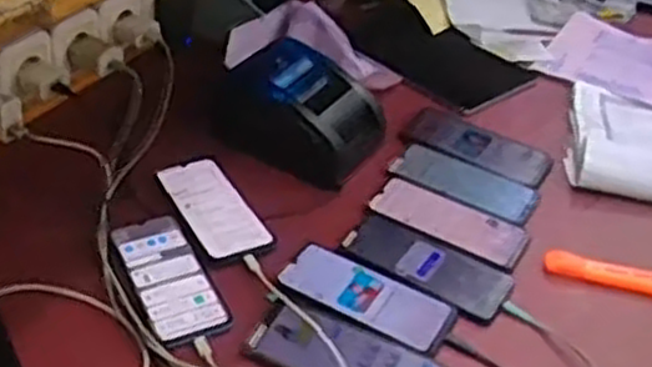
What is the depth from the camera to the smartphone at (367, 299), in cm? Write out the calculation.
Edge pixels: (290, 262), (446, 335)
Physical size across the line of sight ≈ 16.7 cm
Size in pixels = √((446 - 290)² + (335 - 262)²) = 172 px
Focal length ≈ 880 px
Depth = focal length × physical size / size in pixels = 880 × 16.7 / 172 = 85.4 cm
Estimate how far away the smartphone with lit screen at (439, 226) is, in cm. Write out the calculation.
Edge pixels: (380, 190), (523, 254)
Physical size across the line of sight ≈ 16.9 cm
Size in pixels = √((523 - 380)² + (254 - 190)²) = 157 px
Depth = focal length × physical size / size in pixels = 880 × 16.9 / 157 = 94.7 cm
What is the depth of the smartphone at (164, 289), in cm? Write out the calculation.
Edge pixels: (134, 224), (192, 340)
Physical size across the line of sight ≈ 12.8 cm
Size in pixels = √((192 - 134)² + (340 - 224)²) = 130 px
Depth = focal length × physical size / size in pixels = 880 × 12.8 / 130 = 86.6 cm
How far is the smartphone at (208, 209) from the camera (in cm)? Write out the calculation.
Edge pixels: (177, 165), (245, 255)
Physical size across the line of sight ≈ 12.3 cm
Size in pixels = √((245 - 177)² + (255 - 165)²) = 113 px
Depth = focal length × physical size / size in pixels = 880 × 12.3 / 113 = 95.8 cm
